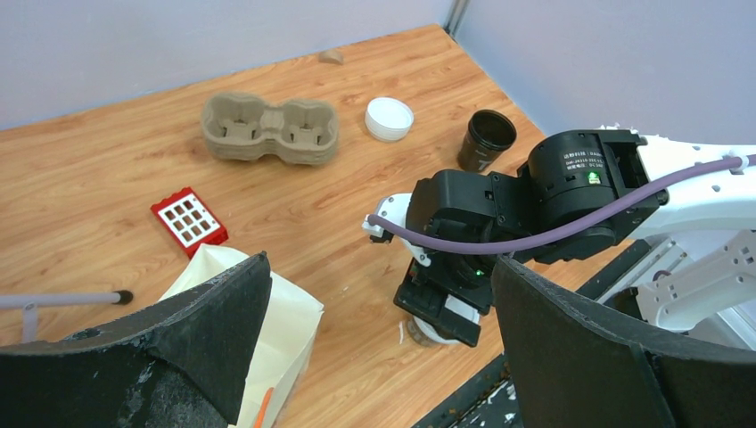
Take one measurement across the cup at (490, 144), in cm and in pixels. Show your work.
True span ≈ 7.6 cm
Endpoints: (465, 136), (506, 149)
Span in pixels = √((506 - 465)² + (149 - 136)²) = 43 px
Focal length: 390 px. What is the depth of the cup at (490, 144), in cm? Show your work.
Depth = focal length · true span / span in pixels = 390 · 7.6 / 43 = 68.9 cm
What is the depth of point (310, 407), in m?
0.505
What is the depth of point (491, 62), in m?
0.981
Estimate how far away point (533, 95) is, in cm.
92.2
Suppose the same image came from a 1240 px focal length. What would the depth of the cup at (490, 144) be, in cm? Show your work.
Depth = focal length · true span / span in pixels = 1240 · 7.6 / 43 = 219.2 cm
